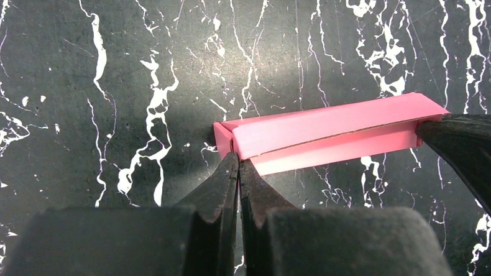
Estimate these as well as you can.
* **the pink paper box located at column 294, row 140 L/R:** right
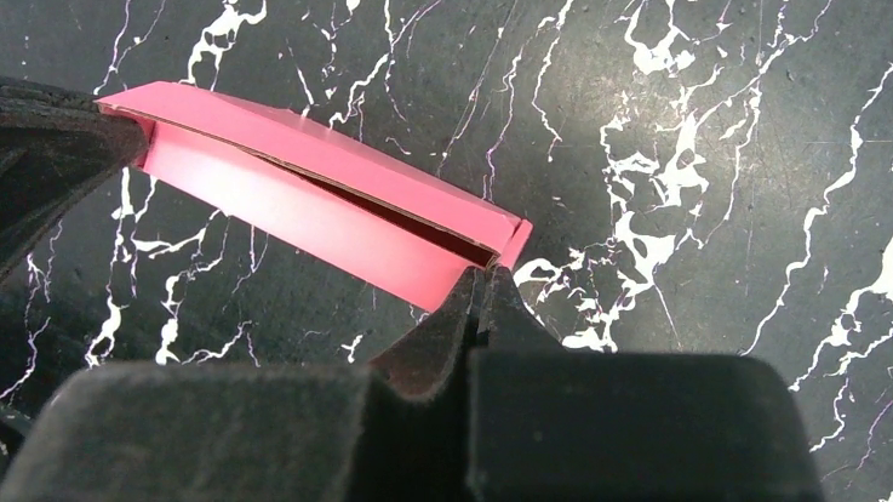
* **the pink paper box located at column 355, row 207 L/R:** left
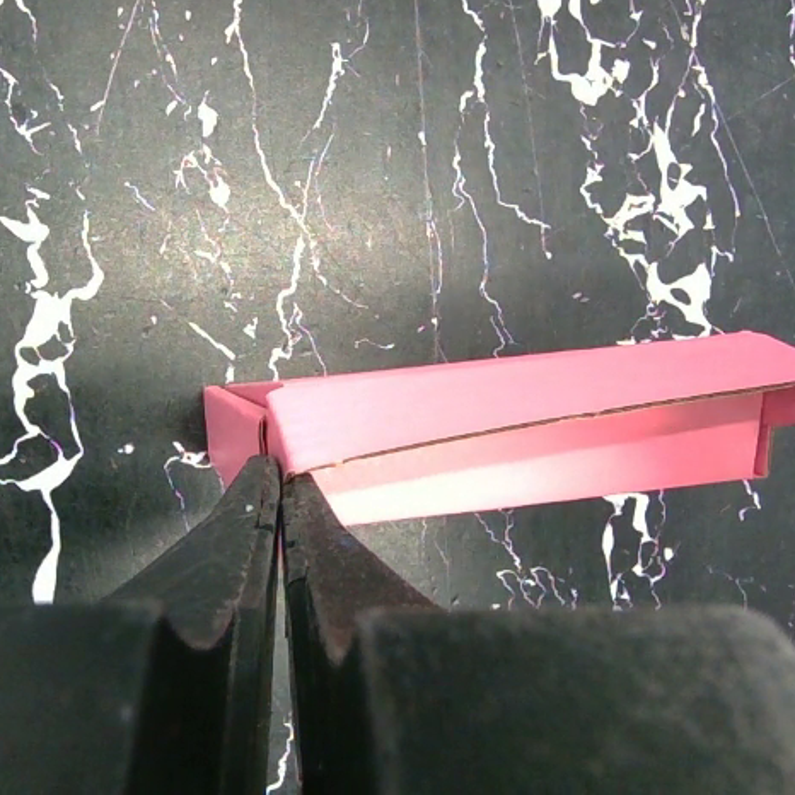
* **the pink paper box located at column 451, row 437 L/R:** right
